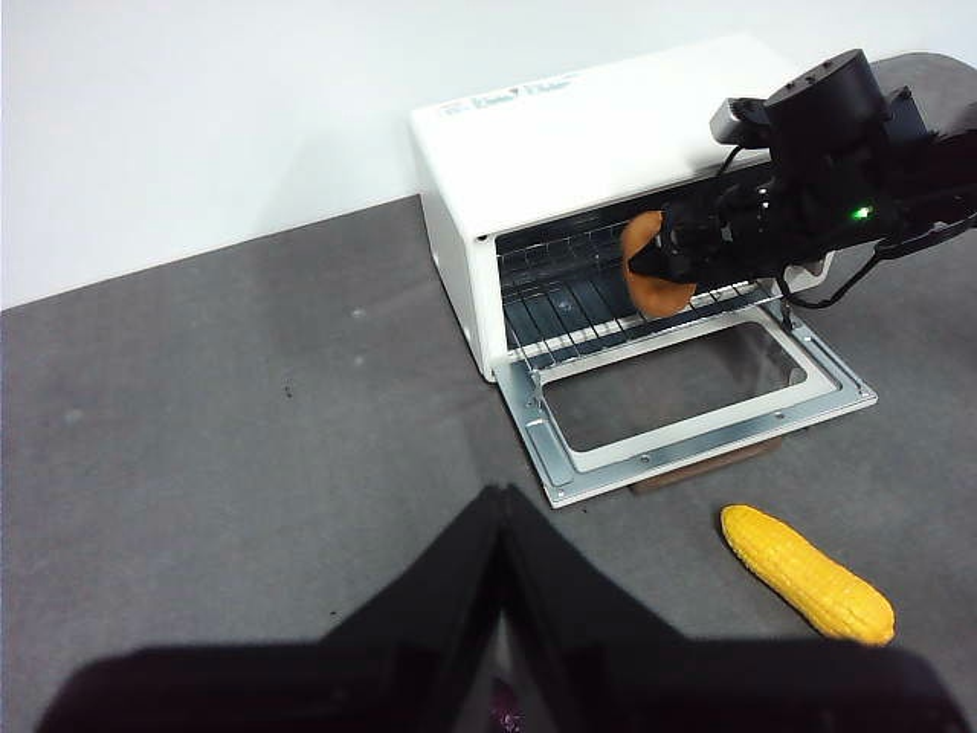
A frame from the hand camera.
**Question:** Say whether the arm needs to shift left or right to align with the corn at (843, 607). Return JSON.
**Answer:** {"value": "right"}

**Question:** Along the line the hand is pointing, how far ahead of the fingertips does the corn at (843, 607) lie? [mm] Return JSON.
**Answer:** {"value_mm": 281}

